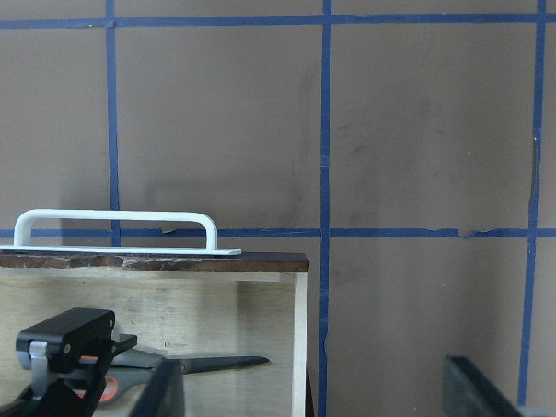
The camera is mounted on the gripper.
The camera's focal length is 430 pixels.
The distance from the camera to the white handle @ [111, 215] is 35.0 centimetres.
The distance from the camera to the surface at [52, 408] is 28.6 centimetres.
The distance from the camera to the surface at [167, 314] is 38.8 centimetres.
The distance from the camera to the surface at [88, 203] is 49.9 centimetres.
